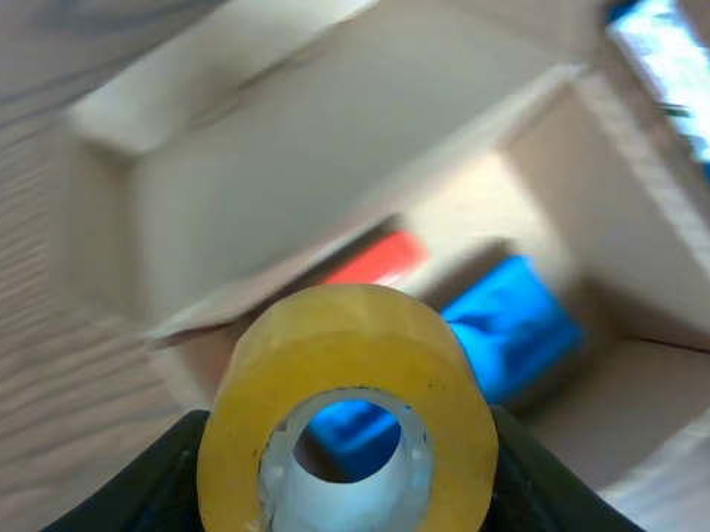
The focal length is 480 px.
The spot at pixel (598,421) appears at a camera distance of 218 mm.
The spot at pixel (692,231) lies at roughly 179 mm from the camera.
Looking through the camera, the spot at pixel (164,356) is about 173 mm away.
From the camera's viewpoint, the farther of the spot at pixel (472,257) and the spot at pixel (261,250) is the spot at pixel (472,257).
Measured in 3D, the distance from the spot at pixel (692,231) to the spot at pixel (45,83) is 339 mm.
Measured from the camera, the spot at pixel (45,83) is 279 mm away.
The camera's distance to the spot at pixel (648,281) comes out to 220 mm.
